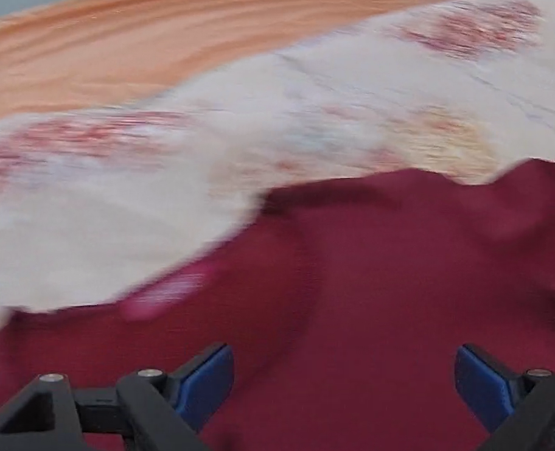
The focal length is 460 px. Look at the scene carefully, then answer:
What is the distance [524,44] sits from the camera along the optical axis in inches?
21.11

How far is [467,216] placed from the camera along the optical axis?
30.2 cm

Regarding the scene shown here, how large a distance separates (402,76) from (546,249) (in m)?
0.28

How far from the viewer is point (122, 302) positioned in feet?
0.79

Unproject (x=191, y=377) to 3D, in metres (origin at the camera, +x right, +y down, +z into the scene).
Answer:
(-0.023, 0.039, 0.112)

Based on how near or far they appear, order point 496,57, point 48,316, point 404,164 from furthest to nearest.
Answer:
point 496,57
point 404,164
point 48,316

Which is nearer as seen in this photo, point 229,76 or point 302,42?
point 229,76

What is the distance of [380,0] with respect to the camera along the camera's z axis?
1023 mm

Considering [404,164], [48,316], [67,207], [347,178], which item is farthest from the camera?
[404,164]

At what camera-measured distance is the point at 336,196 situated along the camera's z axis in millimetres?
307

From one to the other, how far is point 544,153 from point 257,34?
0.59 metres

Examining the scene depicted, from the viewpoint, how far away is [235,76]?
46.1 centimetres

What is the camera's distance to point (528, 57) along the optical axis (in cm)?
52.5

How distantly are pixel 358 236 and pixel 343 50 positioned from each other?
0.31m

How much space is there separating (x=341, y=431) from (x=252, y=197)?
16.9cm

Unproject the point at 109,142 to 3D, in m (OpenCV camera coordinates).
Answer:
(-0.123, -0.060, 0.309)

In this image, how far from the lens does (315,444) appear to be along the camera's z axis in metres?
0.20

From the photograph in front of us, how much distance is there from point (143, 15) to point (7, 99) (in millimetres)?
362

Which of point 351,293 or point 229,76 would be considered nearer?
point 351,293

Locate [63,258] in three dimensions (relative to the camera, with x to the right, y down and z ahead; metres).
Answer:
(-0.132, 0.019, 0.254)

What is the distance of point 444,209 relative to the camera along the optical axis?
1.002 feet

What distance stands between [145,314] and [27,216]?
4.35 inches

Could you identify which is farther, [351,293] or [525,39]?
[525,39]
